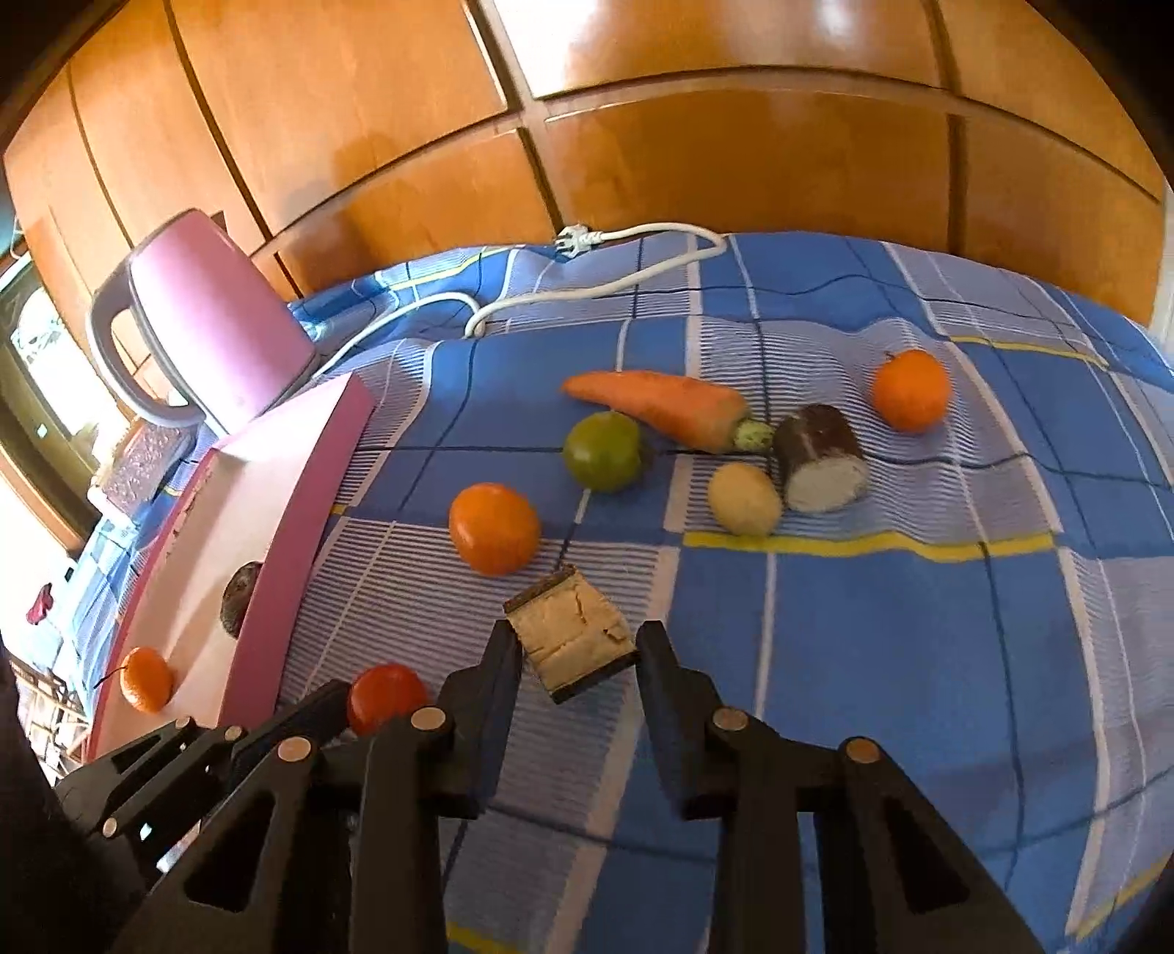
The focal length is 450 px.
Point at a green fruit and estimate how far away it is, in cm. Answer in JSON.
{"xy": [603, 450], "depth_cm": 17.8}
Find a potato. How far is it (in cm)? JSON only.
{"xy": [742, 498], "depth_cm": 15.3}
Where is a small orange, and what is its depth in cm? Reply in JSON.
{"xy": [909, 387], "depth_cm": 14.9}
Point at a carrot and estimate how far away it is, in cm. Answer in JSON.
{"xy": [660, 403], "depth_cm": 19.1}
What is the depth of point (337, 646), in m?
0.173
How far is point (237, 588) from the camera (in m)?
0.177
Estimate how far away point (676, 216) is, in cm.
34.0
